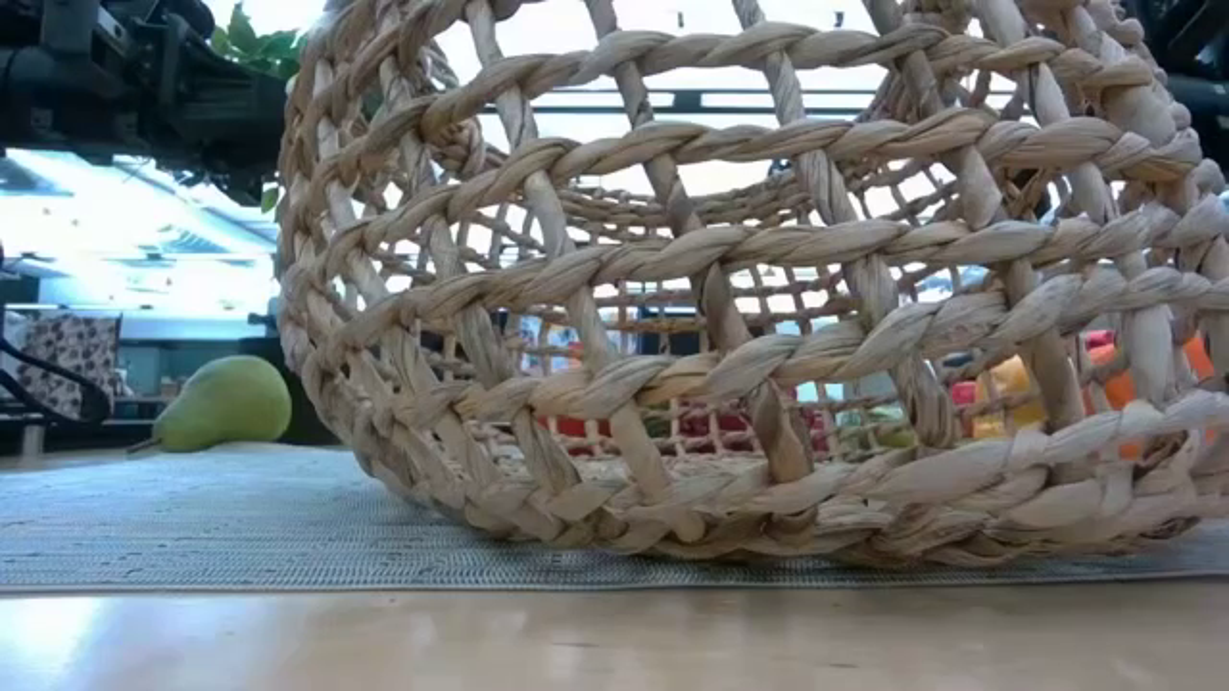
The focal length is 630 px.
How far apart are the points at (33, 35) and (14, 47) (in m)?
0.026
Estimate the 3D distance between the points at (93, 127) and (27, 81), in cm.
3.4
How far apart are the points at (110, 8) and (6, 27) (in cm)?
13.3
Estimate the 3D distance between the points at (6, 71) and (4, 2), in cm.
5.0
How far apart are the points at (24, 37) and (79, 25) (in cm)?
13.7
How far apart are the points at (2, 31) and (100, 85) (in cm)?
14.4
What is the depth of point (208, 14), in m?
0.398
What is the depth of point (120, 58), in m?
0.313
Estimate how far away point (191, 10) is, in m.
0.384
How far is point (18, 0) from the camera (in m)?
0.347
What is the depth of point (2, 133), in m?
0.347
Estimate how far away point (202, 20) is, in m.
0.396
